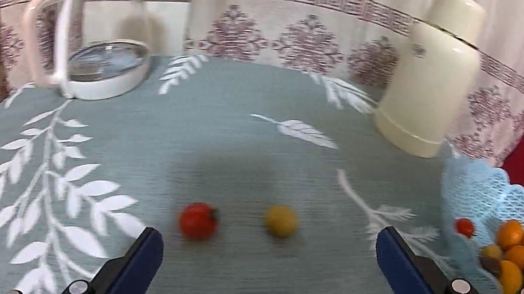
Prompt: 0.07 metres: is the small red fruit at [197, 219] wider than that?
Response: no

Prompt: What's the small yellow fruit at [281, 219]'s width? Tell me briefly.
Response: Just about 0.025 metres.

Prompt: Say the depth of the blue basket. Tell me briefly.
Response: Maybe 0.276 metres.

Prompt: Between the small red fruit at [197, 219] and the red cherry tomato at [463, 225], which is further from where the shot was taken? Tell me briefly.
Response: The red cherry tomato is farther.

